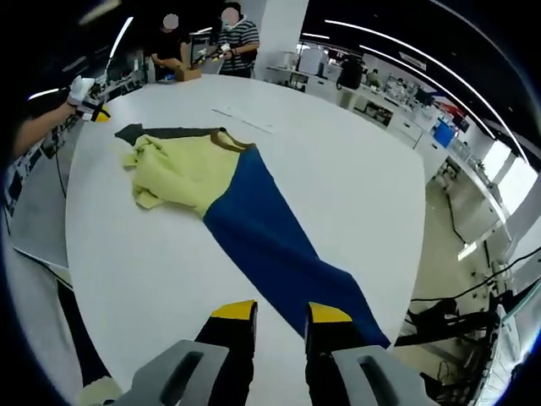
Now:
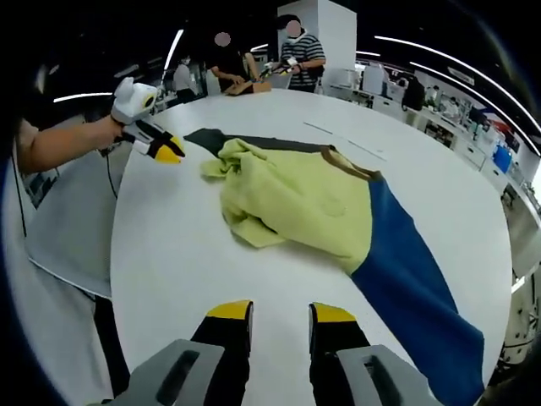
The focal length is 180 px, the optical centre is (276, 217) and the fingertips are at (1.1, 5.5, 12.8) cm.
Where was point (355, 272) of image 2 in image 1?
[204, 218]
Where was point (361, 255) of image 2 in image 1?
[207, 203]
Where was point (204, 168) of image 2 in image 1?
[125, 160]
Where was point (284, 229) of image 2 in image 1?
[161, 194]
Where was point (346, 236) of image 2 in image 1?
[201, 193]
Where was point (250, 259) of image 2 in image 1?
[144, 218]
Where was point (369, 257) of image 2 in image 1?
[215, 206]
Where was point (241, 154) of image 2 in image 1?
[146, 146]
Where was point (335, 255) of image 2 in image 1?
[190, 206]
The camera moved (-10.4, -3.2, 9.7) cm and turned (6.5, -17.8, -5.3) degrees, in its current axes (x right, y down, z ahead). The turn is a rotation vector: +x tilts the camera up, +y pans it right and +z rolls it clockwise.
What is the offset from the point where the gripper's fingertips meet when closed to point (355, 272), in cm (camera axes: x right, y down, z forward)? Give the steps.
Match in image 1: (204, 218)
Lens distortion: too large to triangulate
Estimated depth ~ 16.3 cm
Right of the camera ~ 8.0 cm
Down from the camera ~ 5.6 cm
From the fingertips = (right, down, depth) - fingertips = (8.0, 5.6, 16.3) - (1.1, 5.5, 12.8) = (6.9, 0.1, 3.5) cm
Between the fingers? no
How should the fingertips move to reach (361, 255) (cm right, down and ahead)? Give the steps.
Match in image 1: (207, 203)
Lens distortion: too large to triangulate
Estimated depth ~ 16.4 cm
Right of the camera ~ 8.6 cm
Down from the camera ~ 3.8 cm
From the fingertips = (right, down, depth) - fingertips = (8.6, 3.8, 16.4) - (1.1, 5.5, 12.8) = (7.5, -1.7, 3.6) cm
Between the fingers? no
